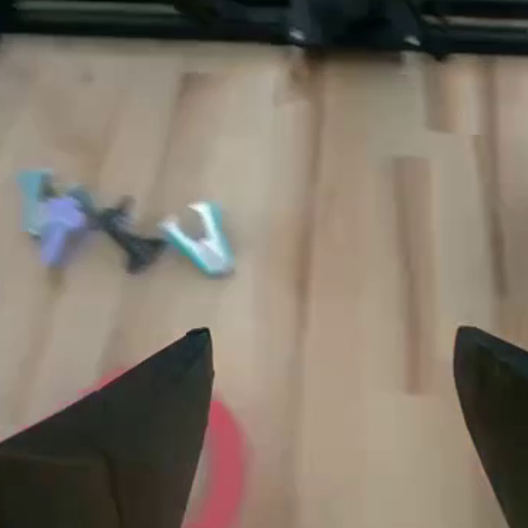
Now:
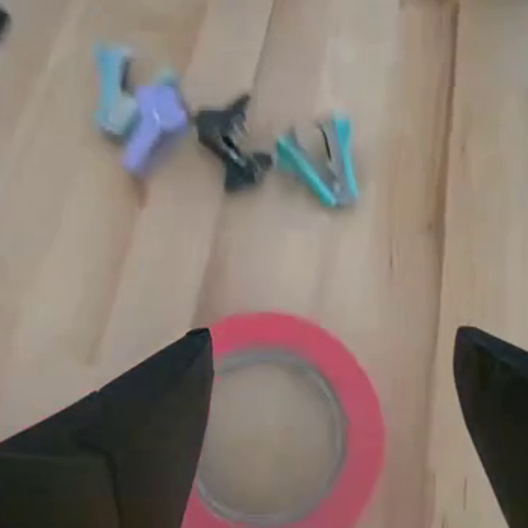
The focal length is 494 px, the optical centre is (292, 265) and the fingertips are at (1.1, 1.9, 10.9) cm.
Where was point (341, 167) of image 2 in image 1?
[215, 243]
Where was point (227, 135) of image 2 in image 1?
[118, 229]
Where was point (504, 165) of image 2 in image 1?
[361, 227]
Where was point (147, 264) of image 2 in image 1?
[62, 337]
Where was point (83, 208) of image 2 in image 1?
[12, 297]
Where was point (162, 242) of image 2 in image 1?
[75, 319]
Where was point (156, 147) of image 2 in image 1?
[67, 243]
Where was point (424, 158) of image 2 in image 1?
[292, 227]
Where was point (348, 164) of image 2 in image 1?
[221, 240]
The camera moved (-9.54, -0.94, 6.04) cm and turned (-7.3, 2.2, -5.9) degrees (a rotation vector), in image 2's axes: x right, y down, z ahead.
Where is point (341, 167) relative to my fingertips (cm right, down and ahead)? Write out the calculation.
In image 1: (215, 243)
Lens distortion: small
Without the rotation = (215, 243) rotated by (7.3, -2.2, 5.9) degrees = (200, 170)
Shift in x = 200 − 341 = -141 px
Pixels from centre = 200 − 292 = -92 px
Depth = (focal length × move right − pixels from centre × move ahead) / shift = (494 × (-9.54) − (-92) × 6.04) / (-141) = (-4712.76 − (-555.68)) / (-141) = -4157.08 / (-141) = 29.5 cm
Right of the camera = (x − centre x) × depth / focal length = (341 − 292) × 29.5 / 494 = 2.9 cm
Down from the camera = (y − centre y) × depth / focal length = (167 − 265) × 29.5 / 494 = -5.9 cm
From the fingertips = (right, down, depth) − fingertips = (2.9, -5.9, 29.5) − (1.1, 1.9, 10.9) = (1.8, -7.8, 18.6) cm
If I closed now, would that point be between the fingertips? no
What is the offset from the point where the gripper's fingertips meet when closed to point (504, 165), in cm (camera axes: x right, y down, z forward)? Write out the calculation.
In image 1: (361, 227)
Lens distortion: small
Without the rotation = (361, 227) rotated by (7.3, -2.2, 5.9) degrees = (350, 170)
Shift in x = 350 − 504 = -154 px
Pixels from centre = 350 − 292 = 58 px
Depth = (focal length × move right − pixels from centre × move ahead) / shift = (494 × (-9.54) − 58 × 6.04) / (-154) = (-4712.76 − 350.32) / (-154) = -5063.08 / (-154) = 32.9 cm
Right of the camera = (x − centre x) × depth / focal length = (504 − 292) × 32.9 / 494 = 14.1 cm
Down from the camera = (y − centre y) × depth / focal length = (165 − 265) × 32.9 / 494 = -6.7 cm
From the fingertips = (right, down, depth) − fingertips = (14.1, -6.7, 32.9) − (1.1, 1.9, 10.9) = (13.0, -8.6, 22.0) cm
If I closed now, would that point be between the fingertips? no
